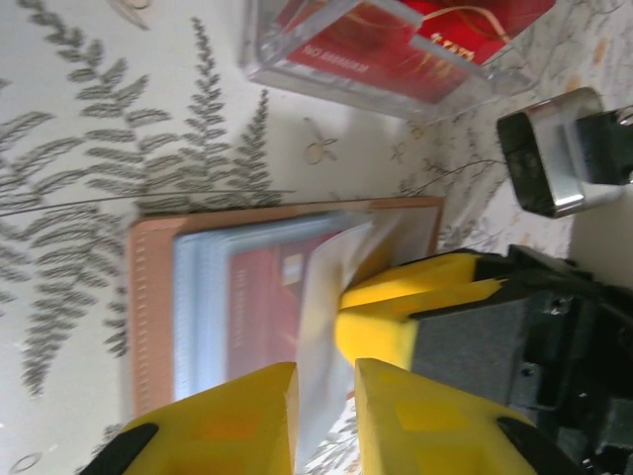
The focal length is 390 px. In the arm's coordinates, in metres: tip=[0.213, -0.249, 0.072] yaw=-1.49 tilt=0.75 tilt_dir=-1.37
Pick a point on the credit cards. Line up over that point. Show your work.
Credit cards: pixel (259, 317)
Going straight down, the gripper lands at: (224, 303)
Gap right in the image: about 0.013 m
Gap up in the image: about -0.011 m
Image right, in the arm's axes = (cos(yaw), sin(yaw)) = (cos(-1.49), sin(-1.49)) = (0.081, -0.997)
Image up, in the arm's axes = (-sin(yaw), cos(yaw)) = (0.997, 0.081)
Move = gap right * image right + gap up * image up = 0.013 * (0.081, -0.997) + (-0.011) * (0.997, 0.081) = (-0.010, -0.014) m
New position = tip + move = (0.213, -0.249) + (-0.010, -0.014) = (0.203, -0.263) m
Distance to move = sqrt((-0.010)^2 + (-0.014)^2) = 0.017 m
Lined up before moving (within 0.02 m)? 0.017 < 0.02, so yes
